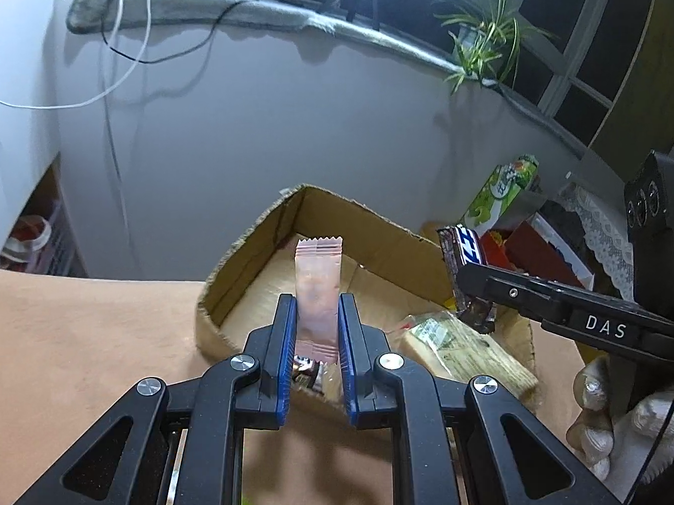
How long is the pink sachet at (316,286) from one end to the other? Reply in plain English. -> 0.048 m or so.
Is the pink sachet at (316,286) small enough across to fit a 0.03 m opening? -> Yes
Of the potted plant at (487,37) and the pink sachet at (316,286), which is a longer way from the camera? Reply in plain English. -> Looks like the potted plant.
